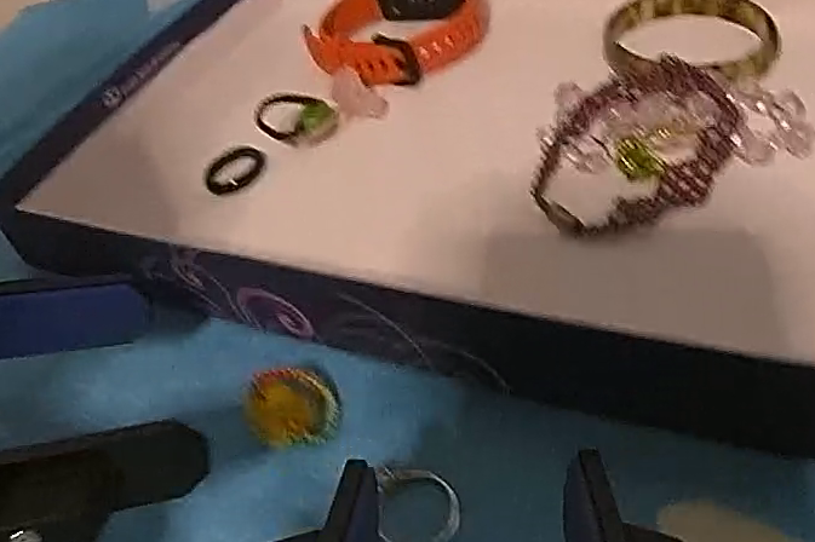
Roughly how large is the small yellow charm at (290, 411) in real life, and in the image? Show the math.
Actual size ≈ 1.9 cm
Endpoints: (285, 366), (295, 445)
Apparent size = √((295 − 285)² + (445 − 366)²) = 80 px
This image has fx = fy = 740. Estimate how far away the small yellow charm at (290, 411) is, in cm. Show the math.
Distance = focal length × actual size ÷ apparent size = 740 × 1.9 ÷ 80 = 17.6 cm
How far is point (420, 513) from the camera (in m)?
0.150
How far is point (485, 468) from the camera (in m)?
0.154
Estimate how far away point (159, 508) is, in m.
0.163
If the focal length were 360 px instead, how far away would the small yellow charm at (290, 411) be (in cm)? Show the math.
Distance = focal length × actual size ÷ apparent size = 360 × 1.9 ÷ 80 = 8.6 cm
